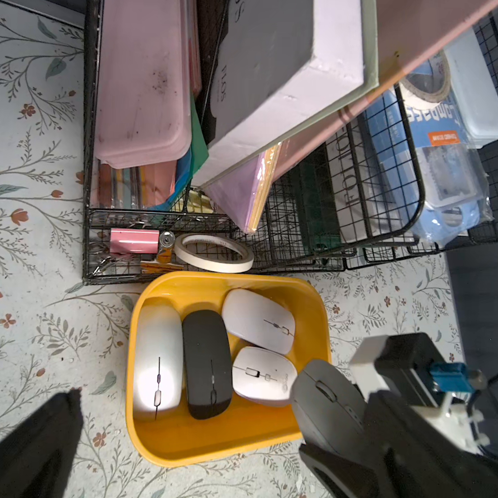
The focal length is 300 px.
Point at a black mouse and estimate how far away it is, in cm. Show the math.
Position in the image: (206, 339)
Endpoints: (184, 366), (231, 362)
Apparent size = sqrt((231 - 184)**2 + (366 - 362)**2) = 47 px
True size ~ 5.5 cm
Distance from the camera = focal length * true size / apparent size = 300 * 5.5 / 47 = 35.1 cm
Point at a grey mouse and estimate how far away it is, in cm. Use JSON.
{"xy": [329, 404], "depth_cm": 25.2}
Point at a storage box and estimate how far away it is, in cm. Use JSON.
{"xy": [175, 440], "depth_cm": 30.0}
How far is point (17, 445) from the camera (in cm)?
7.1
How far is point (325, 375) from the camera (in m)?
0.268
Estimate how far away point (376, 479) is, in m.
0.196
